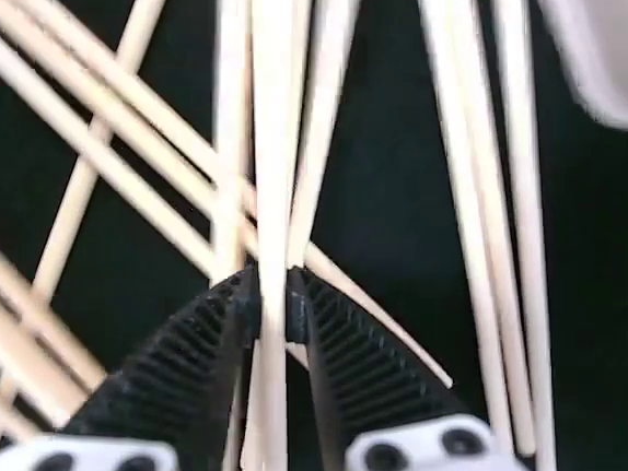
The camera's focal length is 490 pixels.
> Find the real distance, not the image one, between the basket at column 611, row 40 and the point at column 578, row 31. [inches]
0.3
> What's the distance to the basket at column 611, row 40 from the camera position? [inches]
4.6
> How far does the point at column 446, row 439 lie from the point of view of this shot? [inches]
3.2
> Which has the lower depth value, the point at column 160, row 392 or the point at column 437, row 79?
point at column 160, row 392
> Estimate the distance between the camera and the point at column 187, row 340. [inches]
4.2
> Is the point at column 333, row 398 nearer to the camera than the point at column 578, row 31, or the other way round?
point at column 333, row 398
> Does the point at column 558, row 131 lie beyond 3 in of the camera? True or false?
true
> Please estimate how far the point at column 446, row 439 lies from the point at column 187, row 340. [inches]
2.2
